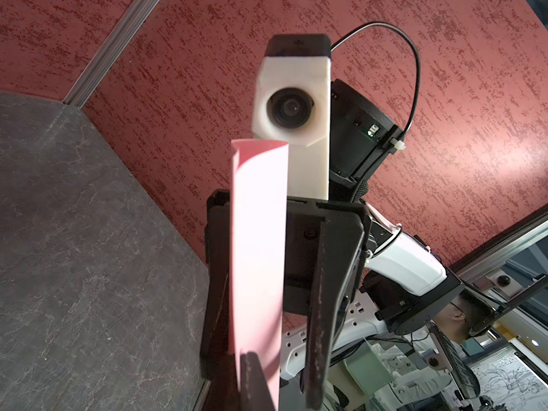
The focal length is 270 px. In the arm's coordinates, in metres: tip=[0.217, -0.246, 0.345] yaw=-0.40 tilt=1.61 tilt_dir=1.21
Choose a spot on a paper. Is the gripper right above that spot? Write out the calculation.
Paper: pixel (257, 240)
Going straight down, the gripper lands at: (239, 365)
Error right in the picture: about -0.028 m (as if seen from straight overhead; perspective puts the point's pixel right of the landing spot)
Error up in the picture: about 0.007 m
Picture right, in the arm's axes = (cos(yaw), sin(yaw)) = (cos(-0.40), sin(-0.40)) = (0.921, -0.389)
Picture up, in the arm's axes = (-sin(yaw), cos(yaw)) = (0.389, 0.921)
Move = error right * picture right + error up * picture up = -0.028 * (0.921, -0.389) + 0.007 * (0.389, 0.921) = (-0.023, 0.017) m
Goal = tip + move = (0.217, -0.246) + (-0.023, 0.017) = (0.194, -0.229) m
Length of the move = sqrt((-0.023)^2 + 0.017^2) = 0.029 m
Lined up (within 0.02 m)? 0.029 >= 0.02, so no
